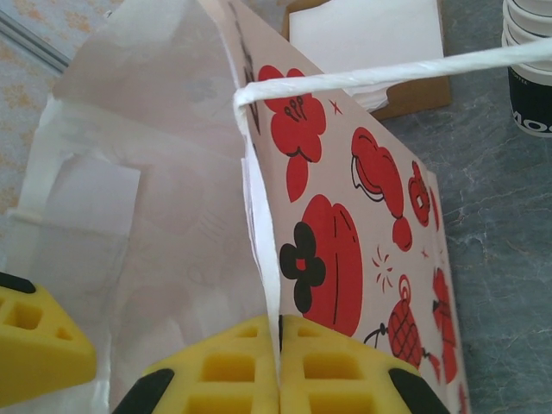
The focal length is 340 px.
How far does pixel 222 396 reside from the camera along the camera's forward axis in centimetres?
5.8

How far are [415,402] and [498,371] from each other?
297mm

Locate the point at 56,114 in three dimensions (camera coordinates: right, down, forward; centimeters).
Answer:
(-12.3, -5.0, 18.4)

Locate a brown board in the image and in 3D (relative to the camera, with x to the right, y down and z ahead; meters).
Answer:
[421, 97], at (0.160, -0.121, 0.377)

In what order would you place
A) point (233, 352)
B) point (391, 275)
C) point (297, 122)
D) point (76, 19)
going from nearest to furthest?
point (233, 352) < point (297, 122) < point (391, 275) < point (76, 19)

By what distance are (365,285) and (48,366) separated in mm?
128

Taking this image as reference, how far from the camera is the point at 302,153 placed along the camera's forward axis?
5.32 inches

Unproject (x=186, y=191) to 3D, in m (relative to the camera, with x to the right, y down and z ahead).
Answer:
(-0.064, -0.009, 0.233)

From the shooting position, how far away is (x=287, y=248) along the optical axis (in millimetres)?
114

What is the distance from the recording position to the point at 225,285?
0.795 ft

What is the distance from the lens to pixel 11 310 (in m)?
0.115

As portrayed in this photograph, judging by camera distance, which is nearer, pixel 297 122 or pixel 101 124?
pixel 297 122

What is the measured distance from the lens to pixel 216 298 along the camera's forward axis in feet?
0.788

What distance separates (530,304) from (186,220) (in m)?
0.292

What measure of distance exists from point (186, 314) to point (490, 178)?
1.022ft

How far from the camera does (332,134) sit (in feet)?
0.527

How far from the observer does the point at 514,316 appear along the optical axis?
0.287 metres

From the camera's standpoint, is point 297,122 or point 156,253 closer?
point 297,122
